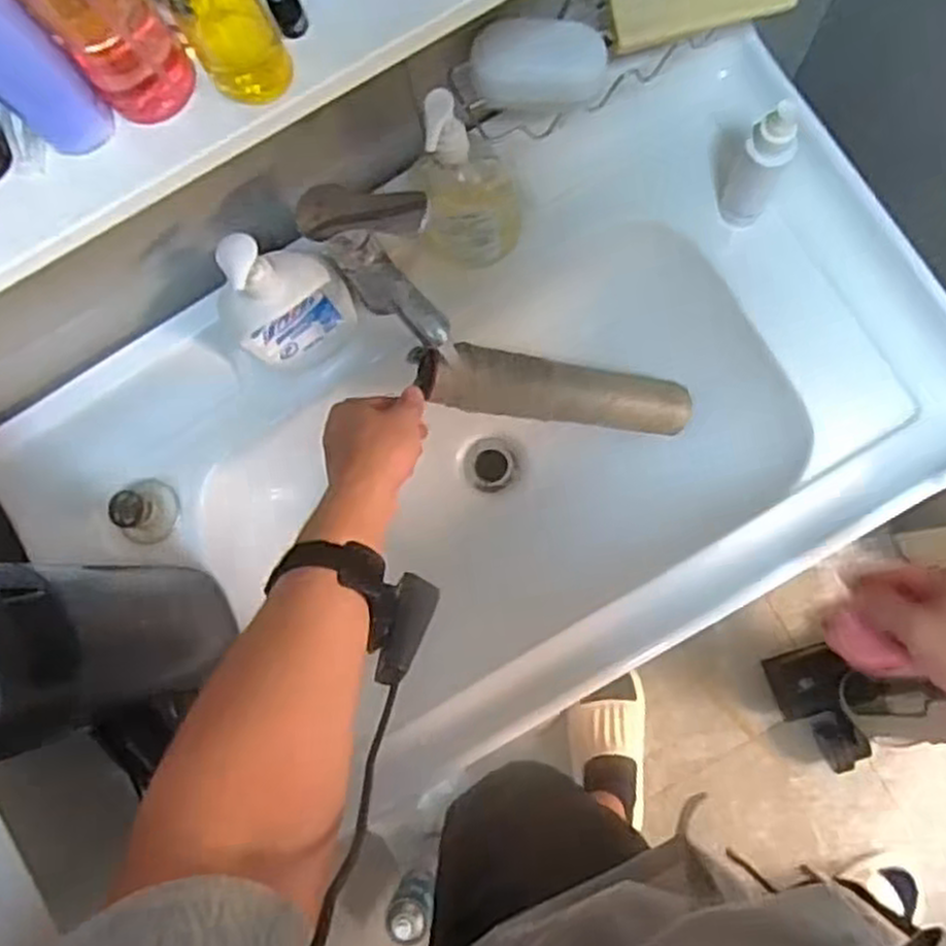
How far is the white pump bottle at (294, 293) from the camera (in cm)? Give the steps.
Opposite edges: (219, 307), (355, 307)
Real span across the line of sight ≈ 11.5 cm
Apparent span = 355 - 219 = 136 px
Focal length ≈ 800 px
Distance = focal length · real span / apparent span = 800 · 11.5 / 136 = 67.6 cm
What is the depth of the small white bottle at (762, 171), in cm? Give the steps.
Opposite edges: (794, 102), (727, 223)
Real span across the line of sight ≈ 11.6 cm
Apparent span = √((794 - 727)² + (223 - 102)²) = 138 px
Distance = focal length · real span / apparent span = 800 · 11.6 / 138 = 67.2 cm
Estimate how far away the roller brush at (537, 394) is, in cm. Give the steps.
Opposite edges: (417, 368), (688, 420)
Real span across the line of sight ≈ 24.7 cm
Apparent span = √((688 - 417)² + (420 - 368)²) = 276 px
Distance = focal length · real span / apparent span = 800 · 24.7 / 276 = 71.6 cm
